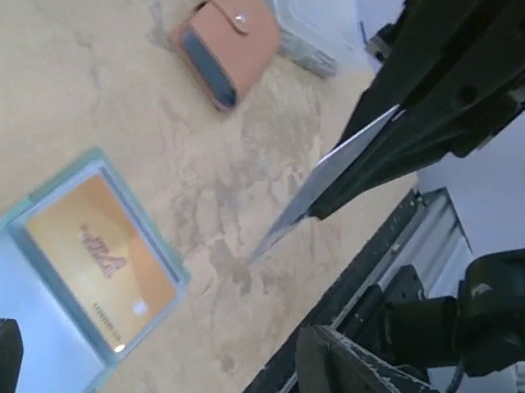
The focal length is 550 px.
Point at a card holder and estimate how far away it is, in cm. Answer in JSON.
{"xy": [224, 41], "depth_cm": 41.5}
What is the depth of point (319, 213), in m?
0.265
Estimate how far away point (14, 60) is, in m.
0.314
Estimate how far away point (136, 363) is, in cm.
32.4
